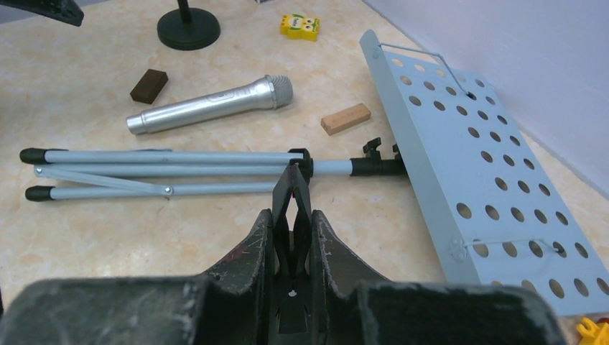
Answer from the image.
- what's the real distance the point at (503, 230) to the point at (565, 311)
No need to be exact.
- The distance from the point at (503, 230) to the point at (565, 311) is 4 in.
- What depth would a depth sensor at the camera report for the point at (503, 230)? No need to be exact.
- The camera is separated from the point at (503, 230) by 13 in.
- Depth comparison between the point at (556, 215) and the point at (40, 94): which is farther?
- Between the point at (556, 215) and the point at (40, 94), the greater distance from the camera belongs to the point at (40, 94).
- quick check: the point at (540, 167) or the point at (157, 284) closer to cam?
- The point at (540, 167) and the point at (157, 284) differ in depth, and the closer of them is the point at (157, 284).
